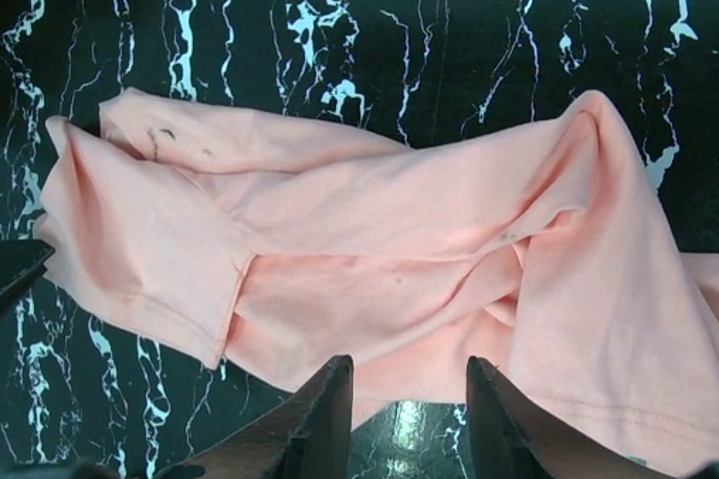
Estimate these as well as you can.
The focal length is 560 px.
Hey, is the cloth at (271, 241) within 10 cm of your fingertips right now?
No.
